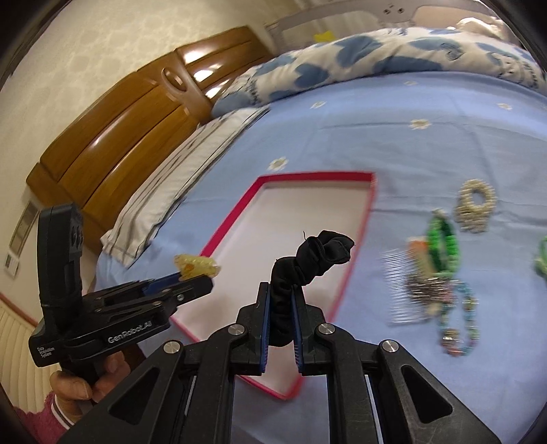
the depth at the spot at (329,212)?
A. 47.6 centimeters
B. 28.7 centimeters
B
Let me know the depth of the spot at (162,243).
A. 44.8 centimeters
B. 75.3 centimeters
A
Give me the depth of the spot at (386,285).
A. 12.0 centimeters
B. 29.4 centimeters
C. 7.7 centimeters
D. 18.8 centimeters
D
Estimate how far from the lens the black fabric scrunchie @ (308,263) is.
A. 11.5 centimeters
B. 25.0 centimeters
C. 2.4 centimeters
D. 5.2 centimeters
A
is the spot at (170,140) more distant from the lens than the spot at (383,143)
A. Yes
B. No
A
